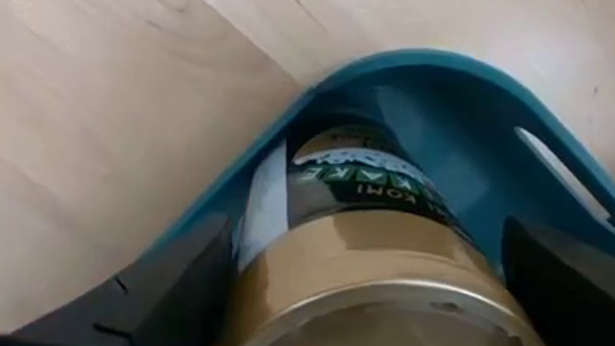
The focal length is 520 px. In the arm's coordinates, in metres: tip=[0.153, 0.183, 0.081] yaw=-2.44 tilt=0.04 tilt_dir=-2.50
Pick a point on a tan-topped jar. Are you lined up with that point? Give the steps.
Tan-topped jar: pixel (377, 321)
Spot straight below the gripper: (375, 233)
Offset right in the image ≈ -0.004 m
Offset up in the image ≈ 0.007 m (measured in the arm's xy plane; from this camera angle, the point appears below the landing spot)
Image right, in the arm's axes = (cos(yaw), sin(yaw)) = (cos(-2.44), sin(-2.44)) = (-0.764, -0.645)
Image up, in the arm's axes = (-sin(yaw), cos(yaw)) = (0.645, -0.764)
Move = offset right × image right + offset up × image up = -0.004 × (-0.764, -0.645) + 0.007 × (0.645, -0.764) = (0.008, -0.003) m
Target = tip + move = (0.153, 0.183) + (0.008, -0.003) = (0.161, 0.180) m
Length of the move = √(0.008² + (-0.003)²) = 0.009 m
Lined up (within 0.02 m)? 0.009 < 0.02, so yes
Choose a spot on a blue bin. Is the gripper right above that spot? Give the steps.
Blue bin: pixel (449, 119)
Spot straight below the gripper: (375, 233)
Offset right in the image ≈ 0.040 m
Offset up in the image ≈ -0.004 m
Image right, in the arm's axes = (cos(yaw), sin(yaw)) = (cos(-2.44), sin(-2.44)) = (-0.764, -0.645)
Image up, in the arm's axes = (-sin(yaw), cos(yaw)) = (0.645, -0.764)
Move = offset right × image right + offset up × image up = 0.040 × (-0.764, -0.645) + (-0.004) × (0.645, -0.764) = (-0.033, -0.023) m
Target = tip + move = (0.153, 0.183) + (-0.033, -0.023) = (0.120, 0.160) m
Length of the move = √((-0.033)² + (-0.023)²) = 0.040 m
Lined up (within 0.02 m)? 0.040 ≥ 0.02, so no
